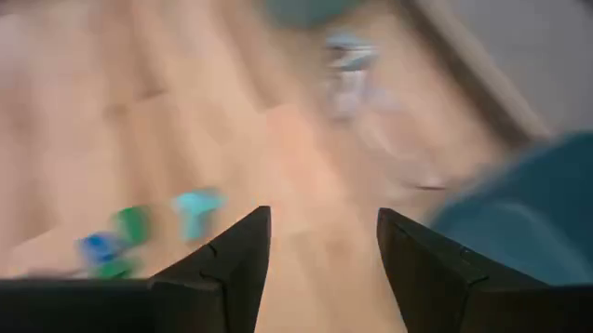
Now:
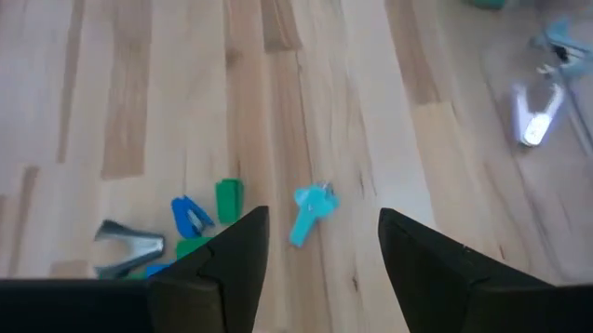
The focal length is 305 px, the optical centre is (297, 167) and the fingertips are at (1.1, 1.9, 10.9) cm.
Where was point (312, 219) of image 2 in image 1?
[196, 218]
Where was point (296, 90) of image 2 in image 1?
[172, 124]
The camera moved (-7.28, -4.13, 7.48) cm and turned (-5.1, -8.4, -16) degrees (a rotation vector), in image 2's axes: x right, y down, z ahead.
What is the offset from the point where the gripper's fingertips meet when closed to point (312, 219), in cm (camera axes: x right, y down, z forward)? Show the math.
In image 1: (196, 218)
Lens distortion: small
With the camera's turn undone = (196, 218) rotated by (5.1, 8.4, 16) degrees = (238, 167)
Shift in x = 238 − 312 = -74 px
Pixels from centre = 238 − 297 = -59 px
Depth = (focal length × move right − pixels from centre × move ahead) ÷ shift = (305 × (-7.28) − (-59) × 7.48) ÷ (-74) = (-2220.4 − (-441.32)) ÷ (-74) = -1779.08 ÷ (-74) = 24.0 cm
Right of the camera = (x − centre x) × depth ÷ focal length = (312 − 297) × 24.0 ÷ 305 = 1.2 cm
Down from the camera = (y − centre y) × depth ÷ focal length = (219 − 167) × 24.0 ÷ 305 = 4.1 cm
From the fingertips = (right, down, depth) − fingertips = (1.2, 4.1, 24.0) − (1.1, 1.9, 10.9) = (0.1, 2.2, 13.1) cm
Between the fingers? no
